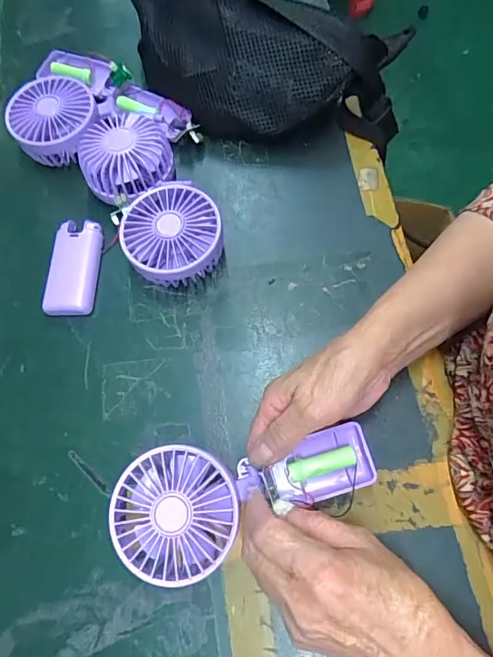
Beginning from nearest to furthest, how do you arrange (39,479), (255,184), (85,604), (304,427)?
(304,427)
(85,604)
(39,479)
(255,184)

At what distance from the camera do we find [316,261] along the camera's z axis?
40.3 centimetres

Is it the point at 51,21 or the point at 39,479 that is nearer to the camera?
the point at 39,479

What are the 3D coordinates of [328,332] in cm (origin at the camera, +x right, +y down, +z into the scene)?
(7.1, 0.4, 37.7)

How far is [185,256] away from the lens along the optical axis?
375 mm

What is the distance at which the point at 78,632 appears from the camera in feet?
1.02

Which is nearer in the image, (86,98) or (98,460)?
(98,460)

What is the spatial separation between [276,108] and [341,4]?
5.033 ft

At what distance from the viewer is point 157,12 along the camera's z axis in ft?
1.56

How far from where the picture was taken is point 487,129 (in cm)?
150.9

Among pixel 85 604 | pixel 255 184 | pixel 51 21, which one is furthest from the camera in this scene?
pixel 51 21

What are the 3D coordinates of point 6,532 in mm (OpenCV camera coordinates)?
(-182, 154, 333)

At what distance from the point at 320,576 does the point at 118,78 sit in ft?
1.67

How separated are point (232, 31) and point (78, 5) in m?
0.28

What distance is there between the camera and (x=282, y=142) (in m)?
0.44

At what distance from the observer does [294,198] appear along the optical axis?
1.410 feet

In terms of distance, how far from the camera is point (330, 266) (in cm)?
40.0

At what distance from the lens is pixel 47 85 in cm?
44.3

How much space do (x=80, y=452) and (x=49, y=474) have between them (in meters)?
0.03

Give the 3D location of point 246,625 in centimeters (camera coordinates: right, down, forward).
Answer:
(0.0, 20.5, 30.3)

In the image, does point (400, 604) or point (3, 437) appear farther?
point (3, 437)

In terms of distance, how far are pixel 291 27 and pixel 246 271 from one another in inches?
8.55

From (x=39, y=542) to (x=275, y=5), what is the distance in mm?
500
